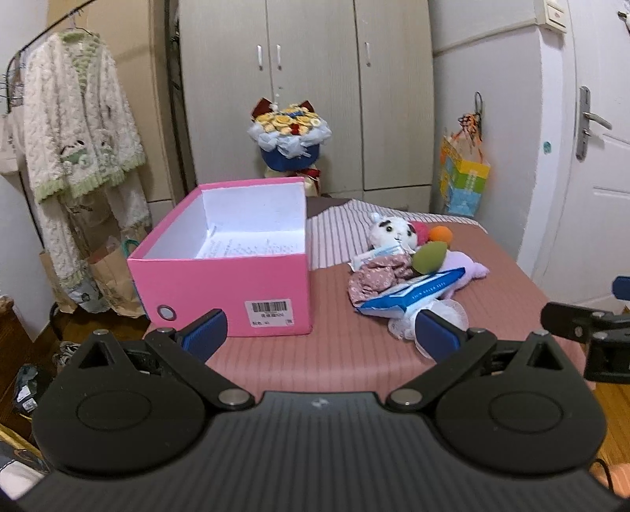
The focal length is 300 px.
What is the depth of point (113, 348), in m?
0.069
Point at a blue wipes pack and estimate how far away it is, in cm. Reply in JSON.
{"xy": [414, 294], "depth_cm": 31.3}
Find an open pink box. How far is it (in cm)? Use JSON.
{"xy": [221, 284], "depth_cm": 29.0}
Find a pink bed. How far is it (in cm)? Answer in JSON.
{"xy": [492, 276], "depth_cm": 40.9}
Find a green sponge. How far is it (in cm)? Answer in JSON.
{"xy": [429, 258], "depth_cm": 37.7}
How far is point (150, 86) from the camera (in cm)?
98.7
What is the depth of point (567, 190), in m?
0.625
